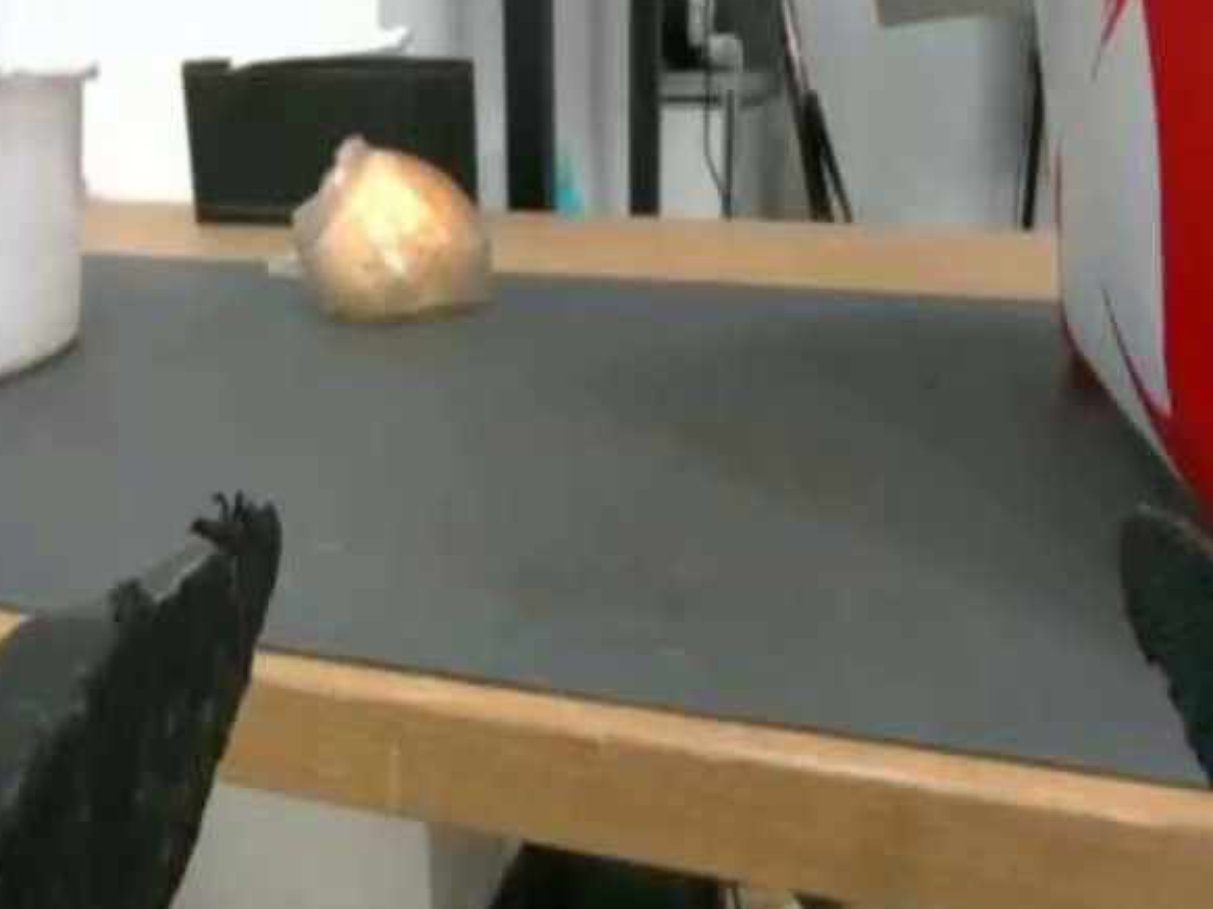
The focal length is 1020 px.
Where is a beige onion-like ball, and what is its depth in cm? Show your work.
Location: (392, 240)
Edges: (294, 229), (483, 229)
Size in pixels = 483 - 294 = 189 px
Physical size ~ 9.3 cm
Distance from the camera = focal length * physical size / size in pixels = 1020 * 9.3 / 189 = 50.2 cm
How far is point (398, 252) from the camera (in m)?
0.49
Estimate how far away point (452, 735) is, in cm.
23.7
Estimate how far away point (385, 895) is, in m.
1.11
